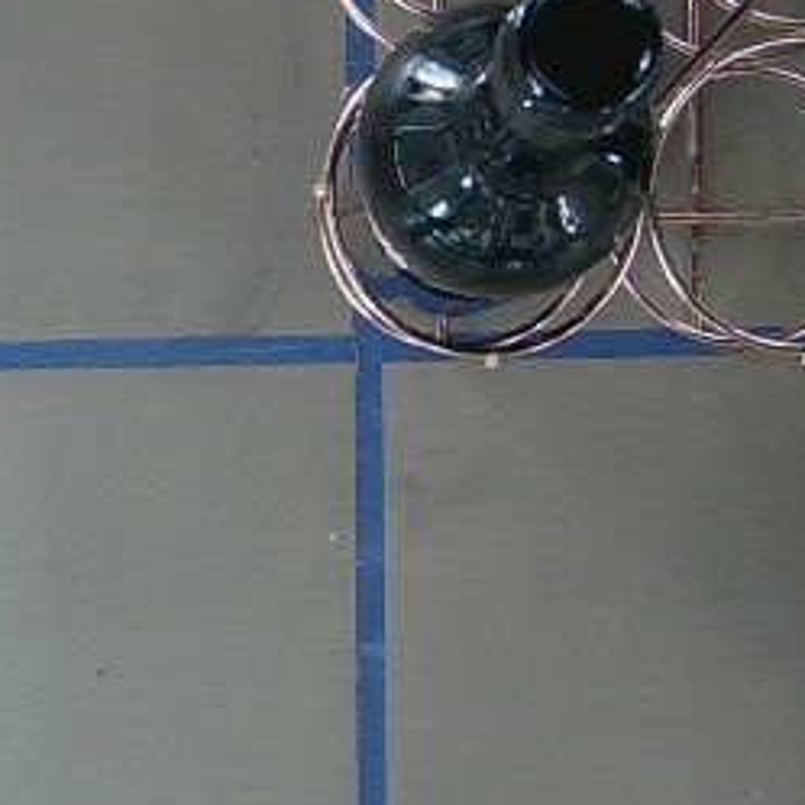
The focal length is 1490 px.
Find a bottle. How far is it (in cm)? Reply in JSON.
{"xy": [518, 92], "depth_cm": 26.5}
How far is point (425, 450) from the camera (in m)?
0.51
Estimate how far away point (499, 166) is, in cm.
32.7
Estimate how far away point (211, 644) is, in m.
0.51
